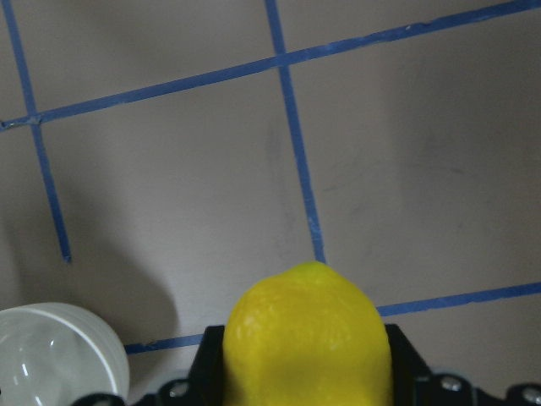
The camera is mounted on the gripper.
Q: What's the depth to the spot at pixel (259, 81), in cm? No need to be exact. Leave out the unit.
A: 35
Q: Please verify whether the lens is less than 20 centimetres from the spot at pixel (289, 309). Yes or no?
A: Yes
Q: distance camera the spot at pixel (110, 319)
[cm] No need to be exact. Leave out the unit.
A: 39
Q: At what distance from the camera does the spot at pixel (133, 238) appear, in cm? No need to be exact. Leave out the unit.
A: 38
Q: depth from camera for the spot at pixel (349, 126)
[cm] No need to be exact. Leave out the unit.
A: 34
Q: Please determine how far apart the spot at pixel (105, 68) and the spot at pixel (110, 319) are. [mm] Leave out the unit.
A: 242
